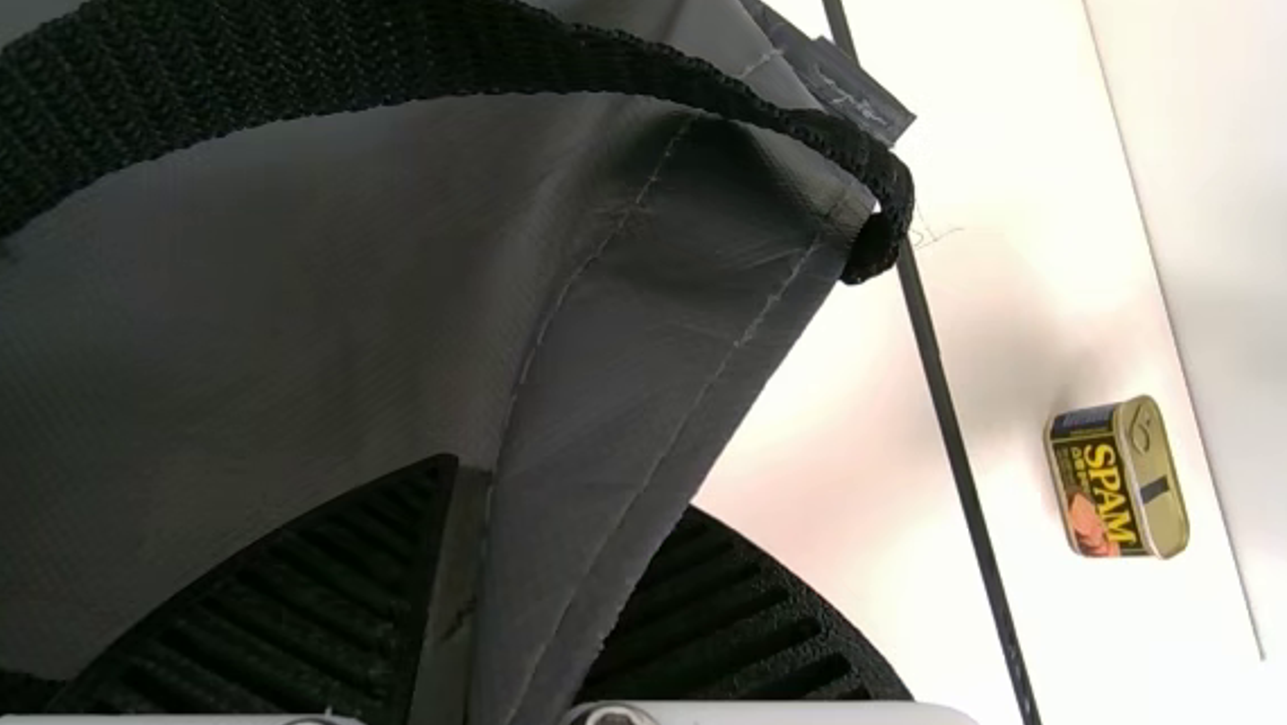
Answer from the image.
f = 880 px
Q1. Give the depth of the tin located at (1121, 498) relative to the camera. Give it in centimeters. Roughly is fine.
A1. 53 cm

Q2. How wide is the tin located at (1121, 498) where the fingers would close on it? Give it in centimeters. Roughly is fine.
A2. 7 cm

